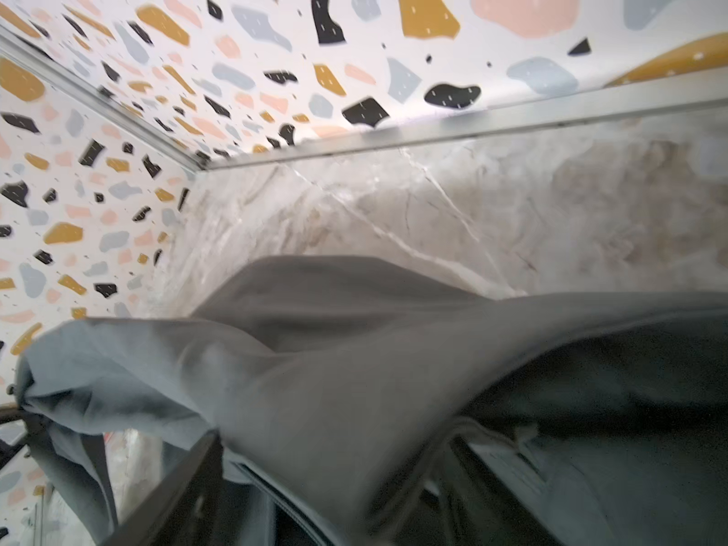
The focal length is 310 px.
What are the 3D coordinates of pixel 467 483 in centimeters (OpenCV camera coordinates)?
(2.2, 4.3, 7.0)

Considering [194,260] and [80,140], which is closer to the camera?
[194,260]

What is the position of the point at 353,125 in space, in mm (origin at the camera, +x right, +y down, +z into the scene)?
(-14, -162, 359)

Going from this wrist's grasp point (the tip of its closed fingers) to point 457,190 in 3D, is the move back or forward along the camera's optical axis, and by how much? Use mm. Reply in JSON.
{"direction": "forward", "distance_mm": 143}

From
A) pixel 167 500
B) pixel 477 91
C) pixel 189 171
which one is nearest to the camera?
pixel 167 500

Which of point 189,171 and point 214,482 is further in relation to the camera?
point 189,171

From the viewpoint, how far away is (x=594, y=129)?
0.20 meters

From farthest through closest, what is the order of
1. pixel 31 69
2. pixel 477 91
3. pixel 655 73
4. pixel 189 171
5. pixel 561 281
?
pixel 189 171
pixel 31 69
pixel 477 91
pixel 655 73
pixel 561 281

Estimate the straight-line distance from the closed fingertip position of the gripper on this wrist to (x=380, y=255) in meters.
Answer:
0.18

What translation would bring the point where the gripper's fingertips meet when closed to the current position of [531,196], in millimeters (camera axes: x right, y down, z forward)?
(115, -95, 111)

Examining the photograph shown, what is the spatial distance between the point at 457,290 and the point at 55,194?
0.74 meters

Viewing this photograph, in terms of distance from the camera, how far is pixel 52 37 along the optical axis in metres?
0.40

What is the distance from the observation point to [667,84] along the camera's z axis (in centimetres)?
20.2

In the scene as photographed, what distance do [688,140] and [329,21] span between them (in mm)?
242

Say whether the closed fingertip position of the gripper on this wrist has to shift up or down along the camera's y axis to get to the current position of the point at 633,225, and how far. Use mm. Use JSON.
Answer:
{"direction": "up", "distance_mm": 72}

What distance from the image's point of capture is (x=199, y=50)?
0.33 m

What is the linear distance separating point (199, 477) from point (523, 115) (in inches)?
11.32

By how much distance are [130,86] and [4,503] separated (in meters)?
0.81

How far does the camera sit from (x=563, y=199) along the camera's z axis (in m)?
0.19

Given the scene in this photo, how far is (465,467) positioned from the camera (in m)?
0.07

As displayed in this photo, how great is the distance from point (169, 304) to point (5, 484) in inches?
20.38

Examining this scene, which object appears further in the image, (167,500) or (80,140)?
(80,140)

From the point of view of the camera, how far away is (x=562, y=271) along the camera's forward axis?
0.18 m

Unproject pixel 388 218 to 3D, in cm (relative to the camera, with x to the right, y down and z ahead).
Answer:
(2.0, -4.4, 26.8)

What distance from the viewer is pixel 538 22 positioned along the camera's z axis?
0.20 m

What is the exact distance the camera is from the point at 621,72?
211mm

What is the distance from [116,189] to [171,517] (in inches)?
29.54
